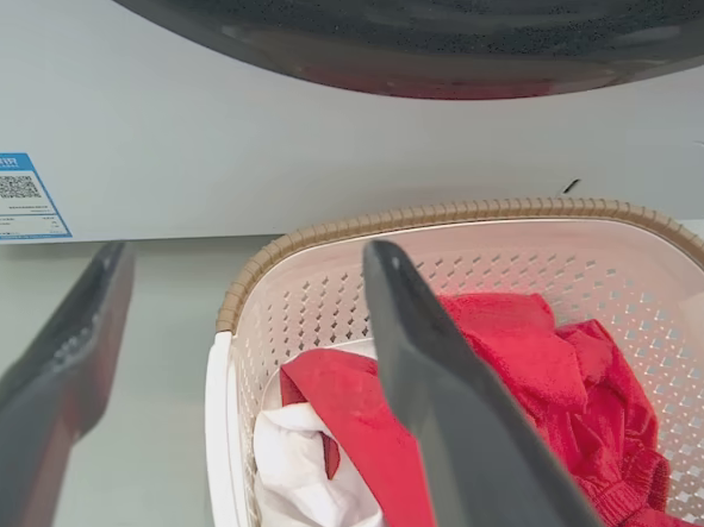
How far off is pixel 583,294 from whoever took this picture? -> I'd say 42.1cm.
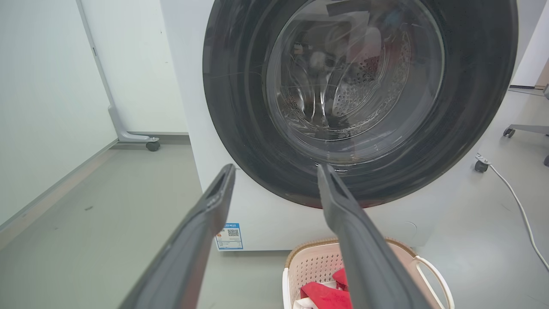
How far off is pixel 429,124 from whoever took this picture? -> I'd say 37.9cm.
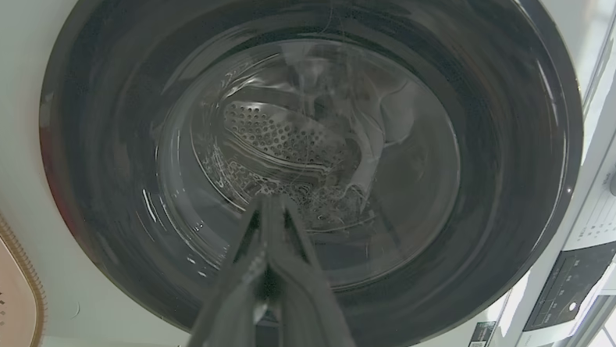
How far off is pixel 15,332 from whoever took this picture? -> I'd say 39.9cm.
